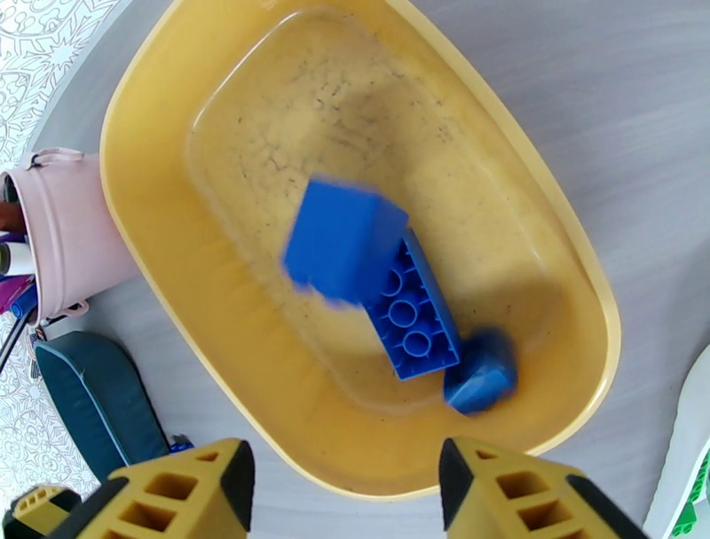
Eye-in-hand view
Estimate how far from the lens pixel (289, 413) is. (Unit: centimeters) 18 cm
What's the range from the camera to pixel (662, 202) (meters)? 0.13 m
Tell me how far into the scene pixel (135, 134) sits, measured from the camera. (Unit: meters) 0.16 m
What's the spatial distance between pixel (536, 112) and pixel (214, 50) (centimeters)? 16 cm
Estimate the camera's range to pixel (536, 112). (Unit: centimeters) 14 cm
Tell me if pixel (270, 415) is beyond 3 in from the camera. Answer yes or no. Yes
